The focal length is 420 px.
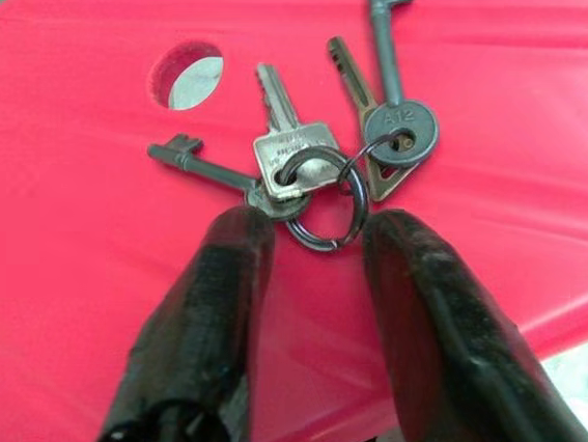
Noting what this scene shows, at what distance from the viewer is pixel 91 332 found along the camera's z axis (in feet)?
0.442

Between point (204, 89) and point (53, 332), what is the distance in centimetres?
9.9

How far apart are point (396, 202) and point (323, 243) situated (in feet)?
0.074

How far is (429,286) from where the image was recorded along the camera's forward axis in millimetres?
67

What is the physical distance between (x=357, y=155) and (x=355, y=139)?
1.5 cm

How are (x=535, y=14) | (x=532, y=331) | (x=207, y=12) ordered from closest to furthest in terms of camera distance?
(x=532, y=331)
(x=535, y=14)
(x=207, y=12)

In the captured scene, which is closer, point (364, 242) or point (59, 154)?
point (364, 242)

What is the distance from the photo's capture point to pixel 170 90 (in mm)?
167

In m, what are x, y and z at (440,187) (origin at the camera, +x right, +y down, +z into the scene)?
(0.039, -0.009, 0.109)

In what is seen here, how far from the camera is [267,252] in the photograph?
3.94 inches

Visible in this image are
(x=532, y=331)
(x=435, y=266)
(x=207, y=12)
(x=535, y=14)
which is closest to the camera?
(x=435, y=266)

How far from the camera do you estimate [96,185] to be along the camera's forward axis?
15.8 cm

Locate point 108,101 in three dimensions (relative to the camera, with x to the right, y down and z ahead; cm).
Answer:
(-7.8, -5.0, 17.5)

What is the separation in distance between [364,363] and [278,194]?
0.157ft

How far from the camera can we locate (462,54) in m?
0.119

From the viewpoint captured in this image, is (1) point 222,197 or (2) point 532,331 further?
(1) point 222,197

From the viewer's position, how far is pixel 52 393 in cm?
13.5

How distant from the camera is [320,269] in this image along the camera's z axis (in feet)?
0.379

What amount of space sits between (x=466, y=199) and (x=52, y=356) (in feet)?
0.446

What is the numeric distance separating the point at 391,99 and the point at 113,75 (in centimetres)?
12.7

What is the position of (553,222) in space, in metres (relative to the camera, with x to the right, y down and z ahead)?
(0.061, 0.000, 0.097)

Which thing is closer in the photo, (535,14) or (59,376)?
(535,14)

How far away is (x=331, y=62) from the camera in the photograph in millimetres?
136
